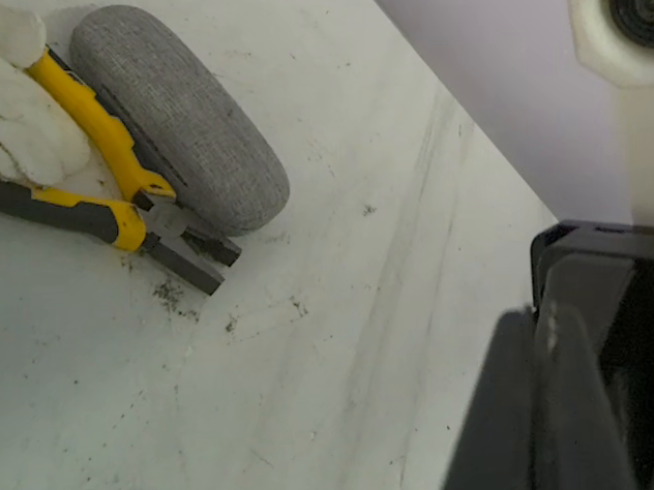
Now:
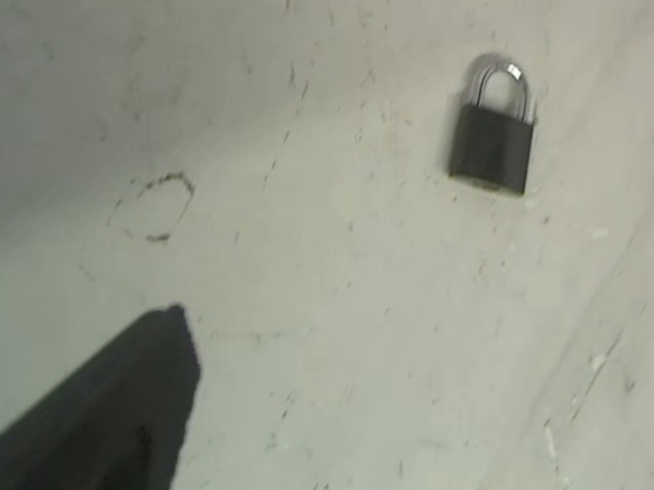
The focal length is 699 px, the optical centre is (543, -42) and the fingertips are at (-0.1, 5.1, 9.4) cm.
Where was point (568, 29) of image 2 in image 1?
[203, 431]
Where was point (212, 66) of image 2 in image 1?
out of view
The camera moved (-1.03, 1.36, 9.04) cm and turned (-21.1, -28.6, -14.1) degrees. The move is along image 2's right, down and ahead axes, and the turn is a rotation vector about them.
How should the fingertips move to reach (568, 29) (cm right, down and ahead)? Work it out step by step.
In image 1: (203, 431)
Lens distortion: small, but non-square pixels can throw off triangulation
Estimated depth ≈ 33.6 cm
Right of the camera ≈ 1.2 cm
Down from the camera ≈ 3.2 cm
From the fingertips = (right, down, depth) − fingertips = (1.2, 3.2, 33.6) − (-0.1, 5.1, 9.4) = (1.3, -1.9, 24.2) cm
Between the fingers? no
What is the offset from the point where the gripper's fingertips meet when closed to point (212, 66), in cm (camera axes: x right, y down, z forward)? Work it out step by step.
In image 1: out of view, so can't triangulate
Estimated depth ≈ 25.1 cm
Right of the camera ≈ -11.9 cm
Down from the camera ≈ 3.6 cm
From the fingertips = (right, down, depth) − fingertips = (-11.9, 3.6, 25.1) − (-0.1, 5.1, 9.4) = (-11.8, -1.5, 15.7) cm
Between the fingers? no
